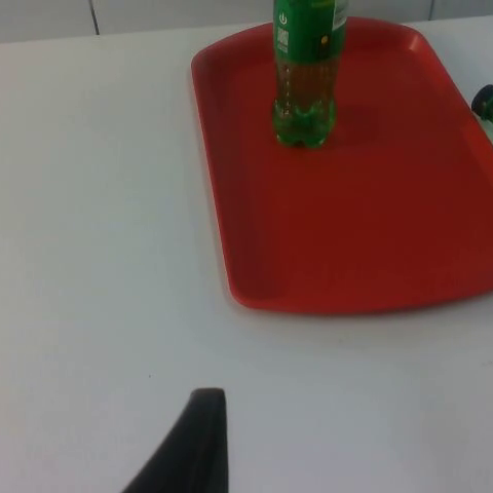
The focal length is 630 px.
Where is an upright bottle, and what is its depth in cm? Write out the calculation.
Position in the image: (303, 72)
Endpoints: (276, 73), (336, 73)
Size in the image = 336 - 276 = 60 px
Real size ≈ 5.0 cm
Depth = focal length × real size / size in the image = 630 × 5.0 / 60 = 52.5 cm
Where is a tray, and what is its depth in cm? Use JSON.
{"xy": [373, 236], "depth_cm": 51.8}
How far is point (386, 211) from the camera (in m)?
0.537
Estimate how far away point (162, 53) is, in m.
0.701
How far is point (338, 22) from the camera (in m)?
0.494
